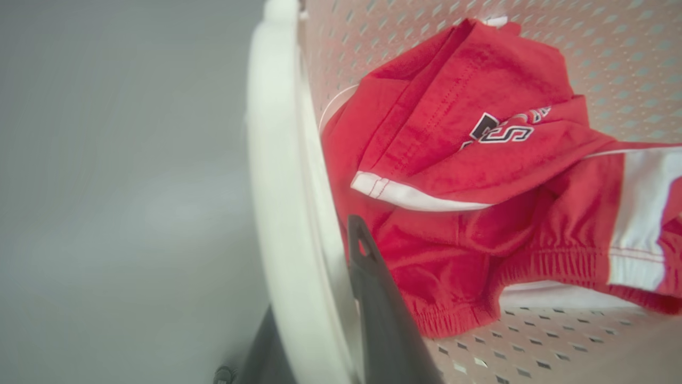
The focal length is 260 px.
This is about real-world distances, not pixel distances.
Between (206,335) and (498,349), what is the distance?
0.218 metres

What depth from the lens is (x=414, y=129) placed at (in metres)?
0.170

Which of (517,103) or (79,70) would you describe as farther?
(79,70)

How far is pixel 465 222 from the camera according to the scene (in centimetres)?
16.6

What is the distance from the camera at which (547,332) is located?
16.2 centimetres

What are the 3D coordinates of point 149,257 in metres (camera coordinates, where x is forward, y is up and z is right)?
(0.207, -0.043, -0.155)

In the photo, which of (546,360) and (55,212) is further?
(55,212)

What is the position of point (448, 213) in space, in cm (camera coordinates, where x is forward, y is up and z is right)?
(17.0, -0.6, 6.9)

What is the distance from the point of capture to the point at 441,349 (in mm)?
164

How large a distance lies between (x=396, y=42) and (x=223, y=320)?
0.841 feet

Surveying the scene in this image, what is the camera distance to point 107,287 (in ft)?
0.662

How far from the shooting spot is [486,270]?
0.559 ft

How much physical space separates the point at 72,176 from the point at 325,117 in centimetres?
22.1

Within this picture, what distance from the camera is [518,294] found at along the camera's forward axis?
17.7 cm

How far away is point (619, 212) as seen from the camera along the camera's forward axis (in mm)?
124

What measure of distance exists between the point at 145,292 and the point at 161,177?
0.093 meters

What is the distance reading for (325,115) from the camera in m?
0.205

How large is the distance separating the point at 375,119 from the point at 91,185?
0.233m

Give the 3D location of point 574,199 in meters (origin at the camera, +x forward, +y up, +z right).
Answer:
(0.136, 0.003, 0.123)

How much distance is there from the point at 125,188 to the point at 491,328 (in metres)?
0.293

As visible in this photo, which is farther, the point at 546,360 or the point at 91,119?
the point at 91,119
